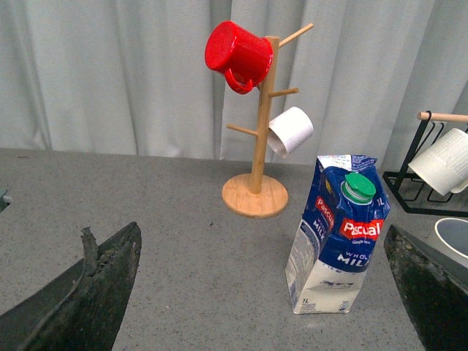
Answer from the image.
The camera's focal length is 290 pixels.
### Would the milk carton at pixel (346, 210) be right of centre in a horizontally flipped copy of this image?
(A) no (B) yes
A

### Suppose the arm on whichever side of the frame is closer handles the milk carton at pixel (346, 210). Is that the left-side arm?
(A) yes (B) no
B

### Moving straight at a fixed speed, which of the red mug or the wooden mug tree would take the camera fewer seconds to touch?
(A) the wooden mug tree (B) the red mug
B

